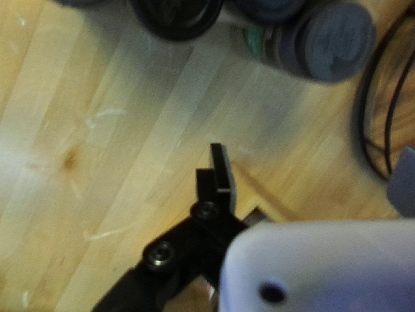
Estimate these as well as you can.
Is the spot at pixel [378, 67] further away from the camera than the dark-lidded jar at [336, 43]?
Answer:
yep
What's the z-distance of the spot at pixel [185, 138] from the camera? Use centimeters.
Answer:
28.5 cm
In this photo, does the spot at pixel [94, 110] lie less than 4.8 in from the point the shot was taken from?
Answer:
nope
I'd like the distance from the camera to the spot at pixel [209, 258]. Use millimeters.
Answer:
116 mm
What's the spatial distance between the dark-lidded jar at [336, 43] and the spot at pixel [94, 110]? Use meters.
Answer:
0.188 m
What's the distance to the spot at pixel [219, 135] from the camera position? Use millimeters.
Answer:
293 mm
